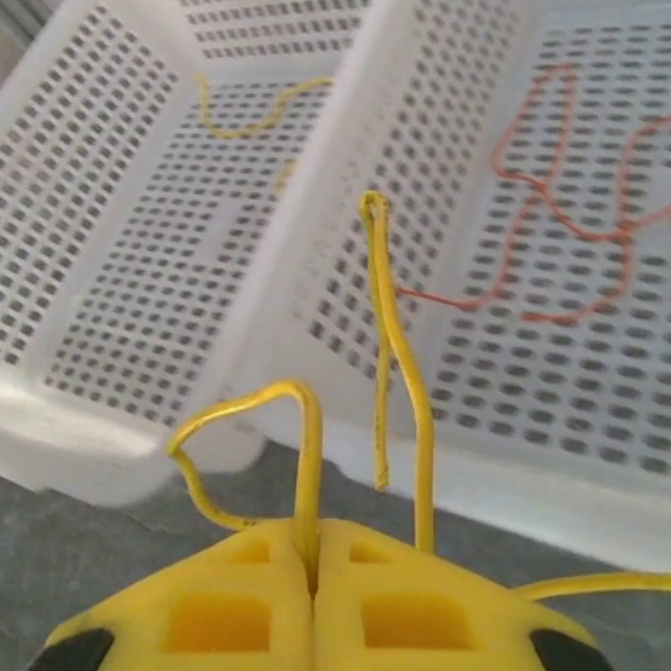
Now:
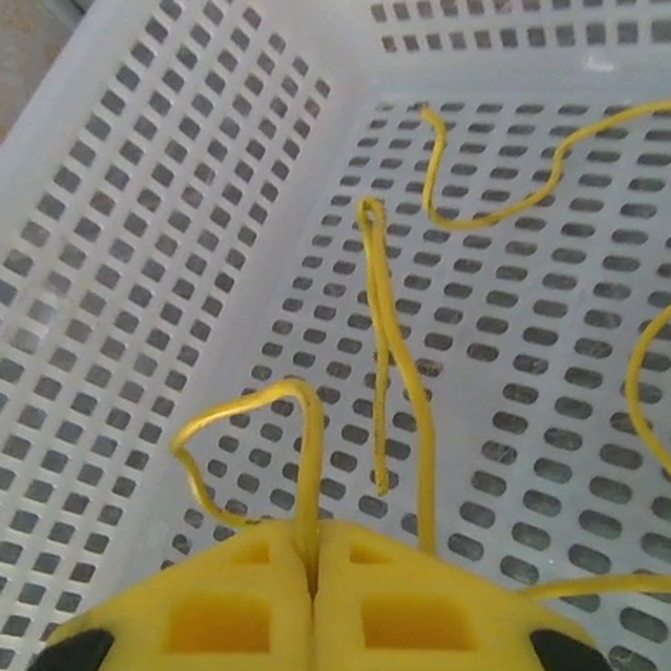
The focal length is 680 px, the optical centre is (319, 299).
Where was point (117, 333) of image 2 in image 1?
[55, 193]
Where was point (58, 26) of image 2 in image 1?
[12, 45]
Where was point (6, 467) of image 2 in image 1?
out of view
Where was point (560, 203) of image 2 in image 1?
[279, 127]
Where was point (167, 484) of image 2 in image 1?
[81, 276]
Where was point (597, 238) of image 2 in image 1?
[291, 140]
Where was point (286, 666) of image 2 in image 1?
on the gripper
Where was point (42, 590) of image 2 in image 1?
[14, 319]
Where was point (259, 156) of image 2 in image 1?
[135, 111]
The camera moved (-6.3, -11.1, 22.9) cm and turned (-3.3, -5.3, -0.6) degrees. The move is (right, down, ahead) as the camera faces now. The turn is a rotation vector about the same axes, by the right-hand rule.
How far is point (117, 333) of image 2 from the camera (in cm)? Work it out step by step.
Same point in image 1: (55, 193)
Lens distortion: small
Without the rotation = (55, 193) rotated by (3.3, 5.3, 0.6) degrees = (124, 154)
Parallax in y = 154 - 333 = -179 px
Pixels from centre = 154 - 299 = -145 px
Depth = (focal length * move down - pixels from centre * move ahead) / parallax = (680 * (-11.1) - (-145) * 22.9) / (-179) = (-7548 - (-3320.5)) / (-179) = -4227.5 / (-179) = 23.6 cm
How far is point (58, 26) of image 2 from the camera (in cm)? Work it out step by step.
Same point in image 1: (12, 45)
Lens distortion: small
Without the rotation = (12, 45) rotated by (3.3, 5.3, 0.6) degrees = (82, 7)
Parallax in x = 82 - 58 = 24 px
Pixels from centre = 82 - 319 = -237 px
Depth = (focal length * move right - pixels from centre * move ahead) / parallax = (680 * (-6.3) - (-237) * 22.9) / 24 = (-4284 - (-5427.3)) / 24 = 1143.3 / 24 = 47.6 cm
